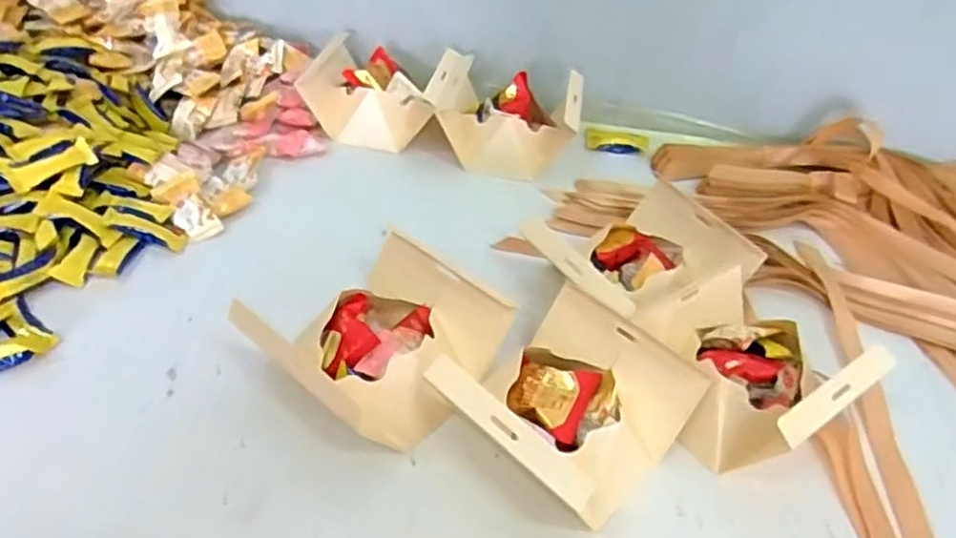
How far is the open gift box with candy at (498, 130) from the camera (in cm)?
76.9
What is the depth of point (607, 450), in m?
0.45
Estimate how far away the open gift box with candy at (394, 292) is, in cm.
51.2
